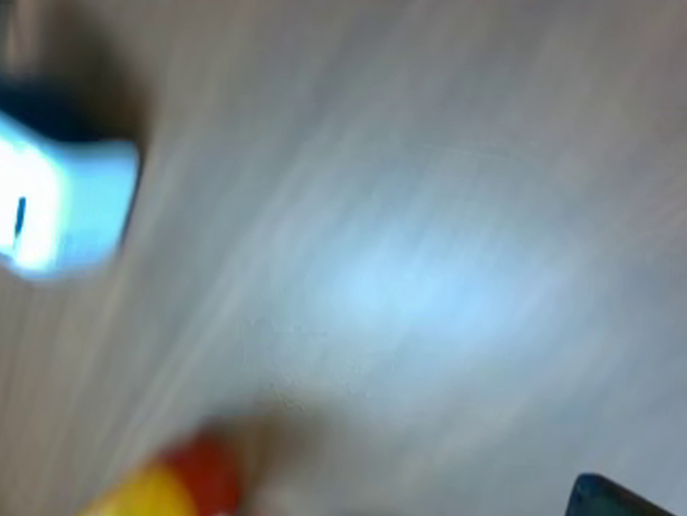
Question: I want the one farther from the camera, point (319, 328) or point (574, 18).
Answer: point (319, 328)

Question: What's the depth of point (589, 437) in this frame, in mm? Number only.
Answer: 287

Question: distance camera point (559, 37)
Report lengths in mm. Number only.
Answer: 244

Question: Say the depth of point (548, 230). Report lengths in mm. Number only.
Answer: 269

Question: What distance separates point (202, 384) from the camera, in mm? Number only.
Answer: 433

